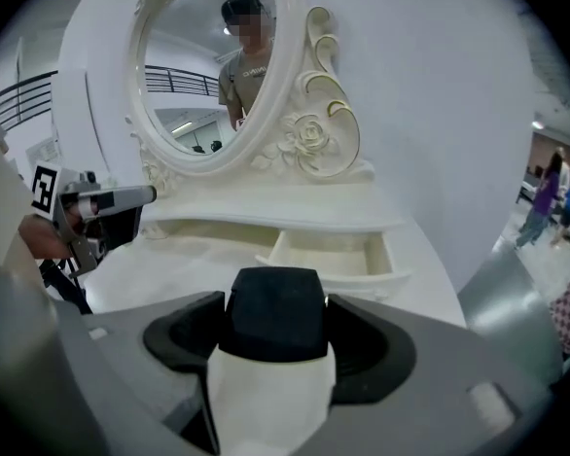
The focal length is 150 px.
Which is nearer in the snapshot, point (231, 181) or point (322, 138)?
point (322, 138)

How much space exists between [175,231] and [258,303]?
457 mm

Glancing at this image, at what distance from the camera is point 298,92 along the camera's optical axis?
19.2 cm

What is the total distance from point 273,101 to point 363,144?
0.188 meters

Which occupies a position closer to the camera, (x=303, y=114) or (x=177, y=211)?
(x=303, y=114)

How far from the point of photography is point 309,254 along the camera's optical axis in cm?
24.6

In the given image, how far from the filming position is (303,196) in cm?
26.1

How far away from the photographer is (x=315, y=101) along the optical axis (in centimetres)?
20.0

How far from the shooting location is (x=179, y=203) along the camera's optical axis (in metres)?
0.364

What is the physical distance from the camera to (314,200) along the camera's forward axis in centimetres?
24.2

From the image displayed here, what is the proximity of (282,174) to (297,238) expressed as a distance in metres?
0.149

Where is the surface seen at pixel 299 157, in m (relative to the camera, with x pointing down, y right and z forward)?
(-0.134, 0.028, 0.263)

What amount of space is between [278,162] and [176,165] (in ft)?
0.972

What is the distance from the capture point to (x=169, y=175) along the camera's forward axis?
1.220 feet

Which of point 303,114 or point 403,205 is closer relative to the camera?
point 303,114

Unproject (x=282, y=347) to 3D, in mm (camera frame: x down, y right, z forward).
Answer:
(76, -1, 79)

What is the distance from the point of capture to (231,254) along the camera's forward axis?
30.0 centimetres
